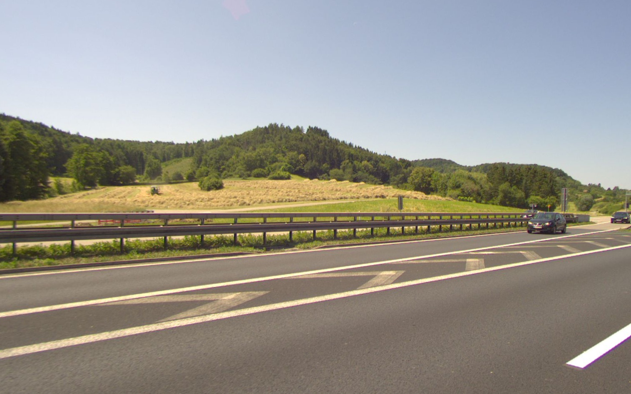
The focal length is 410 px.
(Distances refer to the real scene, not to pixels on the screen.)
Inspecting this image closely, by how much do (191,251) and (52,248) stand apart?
148 inches

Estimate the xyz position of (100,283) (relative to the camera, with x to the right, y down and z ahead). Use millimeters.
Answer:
(-4233, 1639, 8213)

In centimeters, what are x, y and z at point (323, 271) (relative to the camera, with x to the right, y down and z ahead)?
(20, 171, 983)

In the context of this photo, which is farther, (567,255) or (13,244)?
(567,255)

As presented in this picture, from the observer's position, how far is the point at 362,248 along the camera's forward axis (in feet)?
51.6

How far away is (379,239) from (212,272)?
1087 centimetres

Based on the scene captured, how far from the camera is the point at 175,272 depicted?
31.8ft

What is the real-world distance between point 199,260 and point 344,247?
6299 millimetres

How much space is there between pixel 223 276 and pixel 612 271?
9462 millimetres

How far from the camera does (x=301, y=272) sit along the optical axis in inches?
381

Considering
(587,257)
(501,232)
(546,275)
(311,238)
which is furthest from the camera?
(501,232)

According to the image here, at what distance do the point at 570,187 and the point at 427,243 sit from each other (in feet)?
108

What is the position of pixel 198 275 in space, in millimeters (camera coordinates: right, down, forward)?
(-2566, 1670, 9092)

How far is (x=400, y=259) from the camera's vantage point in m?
12.1

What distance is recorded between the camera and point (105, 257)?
449 inches

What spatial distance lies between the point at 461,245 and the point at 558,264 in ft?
19.0

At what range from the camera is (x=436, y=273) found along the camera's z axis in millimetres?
9730

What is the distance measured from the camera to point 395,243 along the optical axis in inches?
700

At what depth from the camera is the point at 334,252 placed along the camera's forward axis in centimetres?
1430

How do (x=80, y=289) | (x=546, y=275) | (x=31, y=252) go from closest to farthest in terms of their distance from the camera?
(x=80, y=289), (x=546, y=275), (x=31, y=252)

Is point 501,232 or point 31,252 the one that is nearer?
point 31,252

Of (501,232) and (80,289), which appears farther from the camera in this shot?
(501,232)

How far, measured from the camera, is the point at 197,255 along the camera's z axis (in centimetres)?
1285
